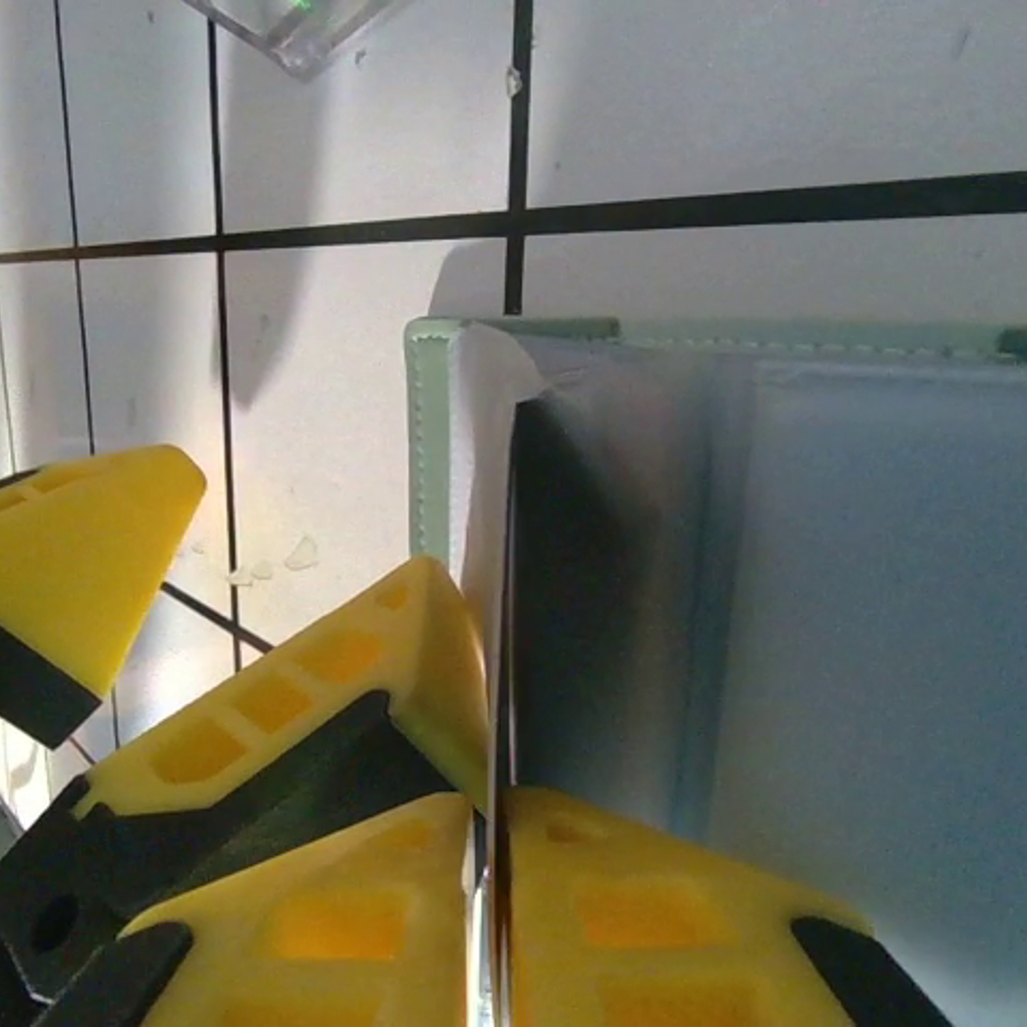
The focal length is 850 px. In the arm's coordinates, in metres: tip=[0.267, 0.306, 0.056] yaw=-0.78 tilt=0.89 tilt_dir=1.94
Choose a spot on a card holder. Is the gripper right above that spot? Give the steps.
Card holder: at (895, 602)
Where the gripper would land: (693, 737)
Gap right in the picture ≈ 0.027 m
Gap up in the picture ≈ 0.024 m
Picture right, in the arm's axes = (cos(yaw), sin(yaw)) = (cos(-0.78), sin(-0.78)) = (0.711, -0.703)
Picture up, in the arm's axes = (-sin(yaw), cos(yaw)) = (0.703, 0.711)
Move = gap right × picture right + gap up × picture up = 0.027 × (0.711, -0.703) + 0.024 × (0.703, 0.711) = (0.036, -0.002) m
New position = tip + move = (0.267, 0.306) + (0.036, -0.002) = (0.303, 0.304) m
Length of the move = √(0.036² + (-0.002)²) = 0.036 m
Lined up (within 0.02 m)? 0.036 ≥ 0.02, so no
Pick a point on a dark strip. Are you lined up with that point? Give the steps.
Dark strip: at (553, 602)
Where the gripper would land: (693, 737)
Gap right in the picture ≈ -0.021 m
Gap up in the picture ≈ 0.017 m
Picture right, in the arm's axes = (cos(yaw), sin(yaw)) = (cos(-0.78), sin(-0.78)) = (0.711, -0.703)
Picture up, in the arm's axes = (-sin(yaw), cos(yaw)) = (0.703, 0.711)
Move = gap right × picture right + gap up × picture up = -0.021 × (0.711, -0.703) + 0.017 × (0.703, 0.711) = (-0.003, 0.027) m
New position = tip + move = (0.267, 0.306) + (-0.003, 0.027) = (0.264, 0.333) m
Length of the move = √((-0.003)² + 0.027²) = 0.027 m
Lined up (within 0.02 m)? 0.027 ≥ 0.02, so no
